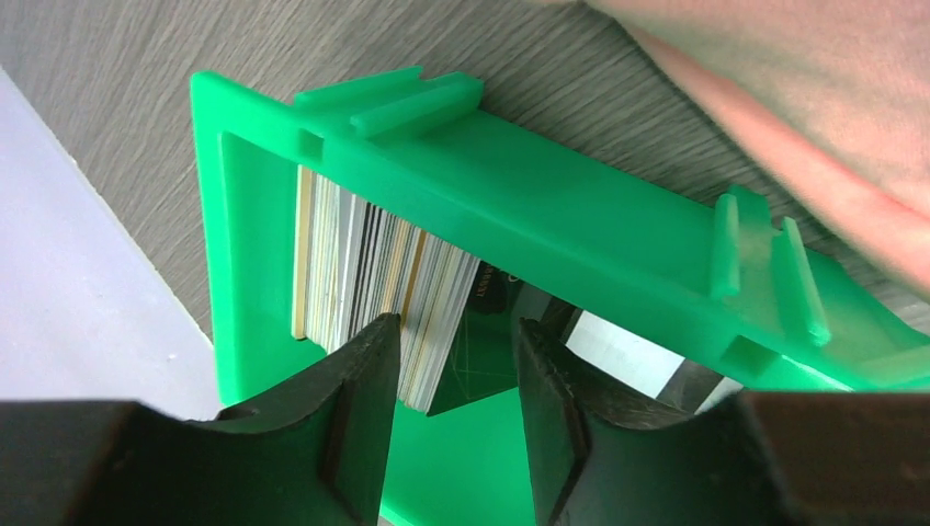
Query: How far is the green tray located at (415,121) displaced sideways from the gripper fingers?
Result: 0.010 metres to the left
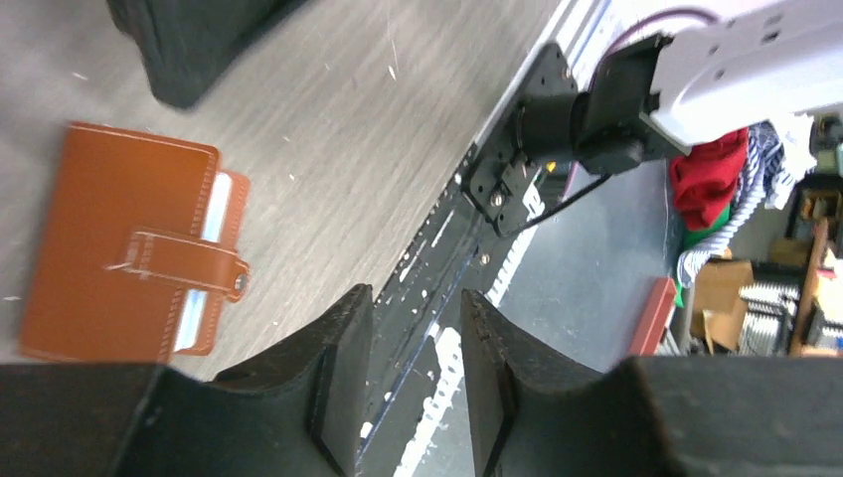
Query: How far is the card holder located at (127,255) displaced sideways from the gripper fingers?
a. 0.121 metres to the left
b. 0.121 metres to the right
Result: a. 0.121 metres to the left
